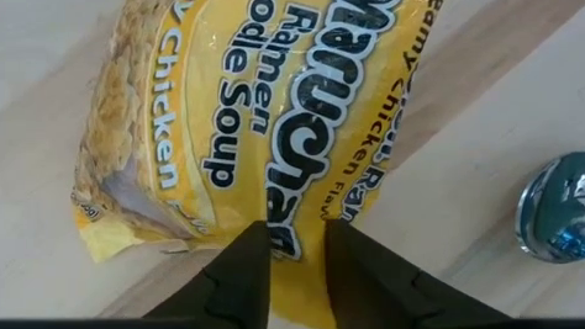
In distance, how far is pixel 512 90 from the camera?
0.17m

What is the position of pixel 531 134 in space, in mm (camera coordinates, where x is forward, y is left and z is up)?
(172, -99, 12)

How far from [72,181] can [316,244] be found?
4.83 inches

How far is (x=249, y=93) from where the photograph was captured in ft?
0.32

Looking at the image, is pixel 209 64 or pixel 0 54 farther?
pixel 0 54

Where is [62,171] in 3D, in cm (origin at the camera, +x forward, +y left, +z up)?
(16.6, 10.0, -0.3)

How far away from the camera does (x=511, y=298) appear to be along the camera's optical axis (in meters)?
0.17

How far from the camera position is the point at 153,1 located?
118 millimetres

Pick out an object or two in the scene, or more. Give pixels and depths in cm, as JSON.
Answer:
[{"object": "yellow ramen packet", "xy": [237, 90], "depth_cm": 9.8}]

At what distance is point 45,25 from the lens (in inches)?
6.66

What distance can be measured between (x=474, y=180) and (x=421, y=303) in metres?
0.12

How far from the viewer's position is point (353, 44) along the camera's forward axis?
3.66 inches

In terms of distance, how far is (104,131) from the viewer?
127 mm

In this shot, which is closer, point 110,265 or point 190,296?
point 190,296

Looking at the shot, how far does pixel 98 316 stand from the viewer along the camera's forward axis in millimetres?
163

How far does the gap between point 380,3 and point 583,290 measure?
0.497 feet

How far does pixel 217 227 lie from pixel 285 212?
20mm

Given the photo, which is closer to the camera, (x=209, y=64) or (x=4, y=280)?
(x=209, y=64)
